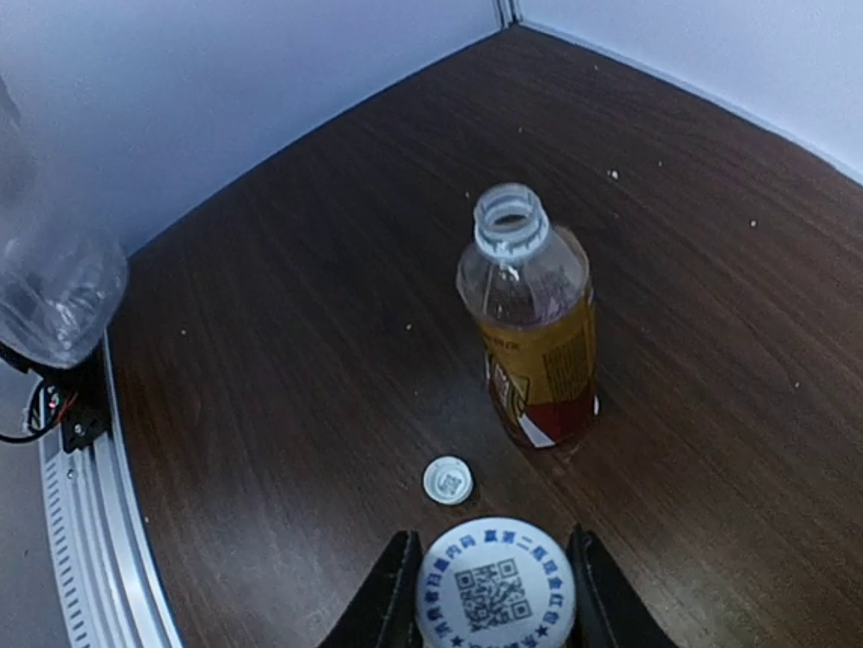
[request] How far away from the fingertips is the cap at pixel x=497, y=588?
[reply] About 0.6 in from the cap at pixel x=497, y=588.
